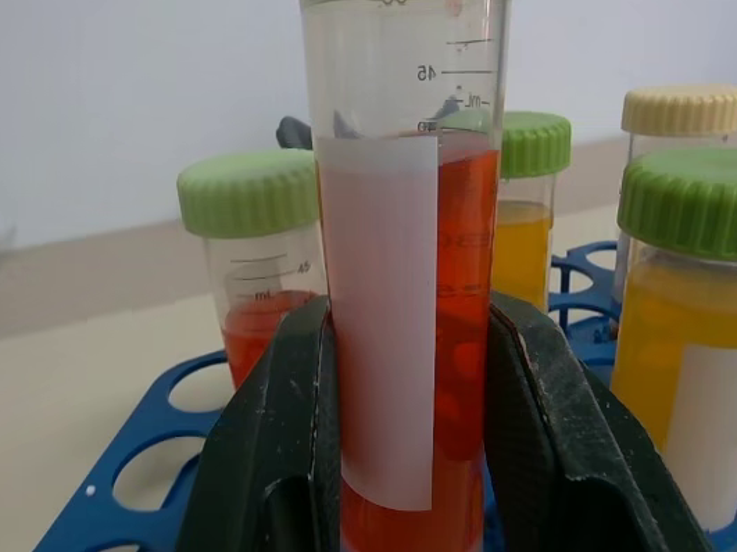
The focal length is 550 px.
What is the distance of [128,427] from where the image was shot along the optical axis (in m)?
0.157

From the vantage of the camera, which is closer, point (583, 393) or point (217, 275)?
point (583, 393)

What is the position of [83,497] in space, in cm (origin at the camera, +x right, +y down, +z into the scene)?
(-7.0, 5.5, 13.4)

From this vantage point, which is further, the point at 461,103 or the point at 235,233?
the point at 235,233

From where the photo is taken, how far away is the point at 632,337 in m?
0.114

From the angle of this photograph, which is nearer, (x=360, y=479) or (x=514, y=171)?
(x=360, y=479)

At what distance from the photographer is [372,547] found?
0.311ft

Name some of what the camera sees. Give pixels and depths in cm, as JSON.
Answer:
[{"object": "red test tube", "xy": [389, 275], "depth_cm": 7.3}]

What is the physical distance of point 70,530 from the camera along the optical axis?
0.125 m

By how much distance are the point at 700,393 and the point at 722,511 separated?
0.030 m

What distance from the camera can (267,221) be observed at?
0.122 meters

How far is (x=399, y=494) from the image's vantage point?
0.294ft

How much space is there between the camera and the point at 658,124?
174mm

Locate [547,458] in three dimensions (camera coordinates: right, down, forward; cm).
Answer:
(2.0, 2.0, 6.2)

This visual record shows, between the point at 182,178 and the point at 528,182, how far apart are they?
8.7 centimetres

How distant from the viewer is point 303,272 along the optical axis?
12.5cm
